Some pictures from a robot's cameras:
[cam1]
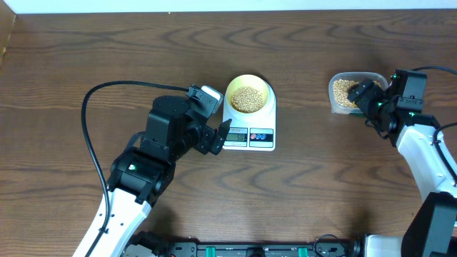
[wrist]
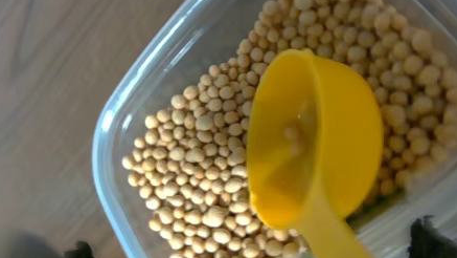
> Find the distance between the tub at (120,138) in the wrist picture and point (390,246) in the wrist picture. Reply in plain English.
They're about 125 mm apart.
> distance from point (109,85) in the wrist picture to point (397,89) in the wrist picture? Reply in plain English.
About 214 mm, straight-line.
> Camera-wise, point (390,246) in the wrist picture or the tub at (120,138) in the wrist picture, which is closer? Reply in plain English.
Going with point (390,246) in the wrist picture.
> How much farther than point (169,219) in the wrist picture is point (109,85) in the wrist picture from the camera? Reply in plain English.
Approximately 112 mm.
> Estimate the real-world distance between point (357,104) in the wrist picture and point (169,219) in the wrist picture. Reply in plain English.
My estimate is 99 mm.
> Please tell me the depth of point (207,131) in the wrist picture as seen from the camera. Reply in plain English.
Depth: 160 mm.
